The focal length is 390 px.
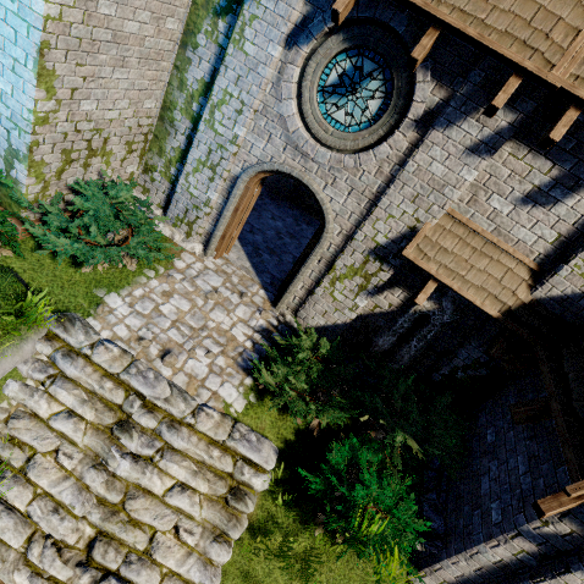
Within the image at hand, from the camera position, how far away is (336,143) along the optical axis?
716 cm

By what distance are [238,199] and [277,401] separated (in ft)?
14.0

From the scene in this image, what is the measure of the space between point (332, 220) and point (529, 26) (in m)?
3.87

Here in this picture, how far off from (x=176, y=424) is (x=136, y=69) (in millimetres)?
6380

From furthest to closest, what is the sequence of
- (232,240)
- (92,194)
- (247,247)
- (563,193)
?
(247,247) > (232,240) > (92,194) > (563,193)

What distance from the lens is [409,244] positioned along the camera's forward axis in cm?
698

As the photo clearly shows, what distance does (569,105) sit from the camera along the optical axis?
5.52 metres

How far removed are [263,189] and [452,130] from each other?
8.04m

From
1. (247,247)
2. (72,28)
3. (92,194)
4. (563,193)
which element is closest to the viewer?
(72,28)

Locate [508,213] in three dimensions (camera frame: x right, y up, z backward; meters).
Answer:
(3.49, 1.29, -6.69)

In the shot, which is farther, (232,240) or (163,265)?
(232,240)

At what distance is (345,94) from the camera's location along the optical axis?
693 cm

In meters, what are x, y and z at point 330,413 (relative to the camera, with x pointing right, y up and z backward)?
(0.66, -2.18, -7.11)

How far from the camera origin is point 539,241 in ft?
22.0

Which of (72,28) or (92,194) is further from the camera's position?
(92,194)

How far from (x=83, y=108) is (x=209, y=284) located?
404 centimetres

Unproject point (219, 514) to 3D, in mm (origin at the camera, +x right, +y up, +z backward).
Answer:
(-1164, -3505, -6104)

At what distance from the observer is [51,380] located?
604cm

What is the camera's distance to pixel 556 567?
5341 mm

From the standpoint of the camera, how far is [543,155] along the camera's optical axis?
245 inches

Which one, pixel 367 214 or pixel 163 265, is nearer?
pixel 367 214

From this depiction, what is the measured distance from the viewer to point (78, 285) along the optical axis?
7.03 m

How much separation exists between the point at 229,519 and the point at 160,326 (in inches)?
137
